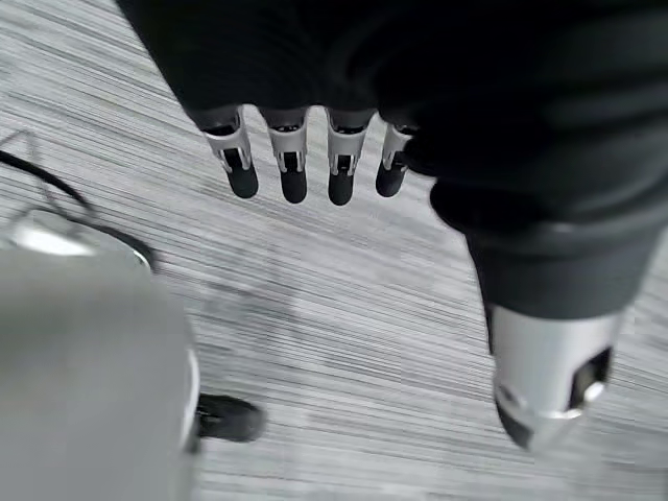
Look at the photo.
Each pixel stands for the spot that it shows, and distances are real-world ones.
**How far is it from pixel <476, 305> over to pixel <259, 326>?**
51.4 cm

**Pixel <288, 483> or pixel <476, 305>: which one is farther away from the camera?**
pixel <476, 305>

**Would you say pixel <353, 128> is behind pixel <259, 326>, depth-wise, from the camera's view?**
no

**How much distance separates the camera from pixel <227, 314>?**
59.9 cm

